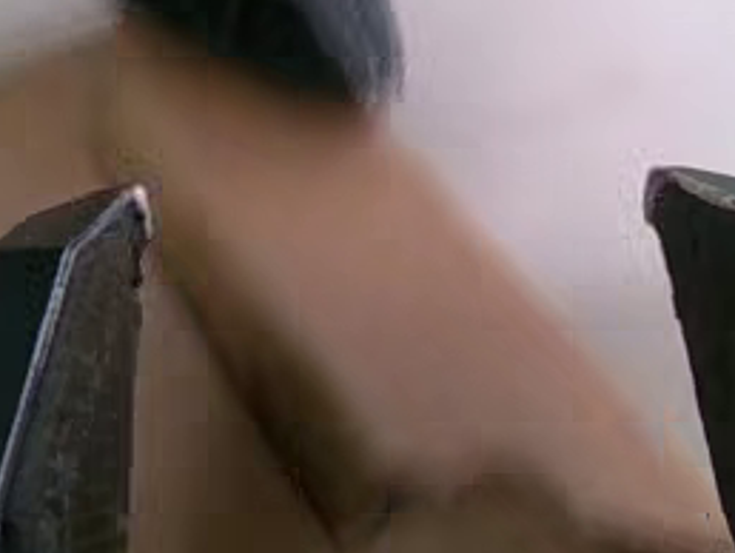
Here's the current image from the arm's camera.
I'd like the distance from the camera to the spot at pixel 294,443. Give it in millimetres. 107 mm
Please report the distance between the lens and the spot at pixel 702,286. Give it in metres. 0.096 m
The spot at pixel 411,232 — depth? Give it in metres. 0.126 m
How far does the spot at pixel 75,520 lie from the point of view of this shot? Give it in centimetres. 7.3 cm
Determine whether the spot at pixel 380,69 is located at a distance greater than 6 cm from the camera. yes
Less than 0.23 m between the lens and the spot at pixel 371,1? yes
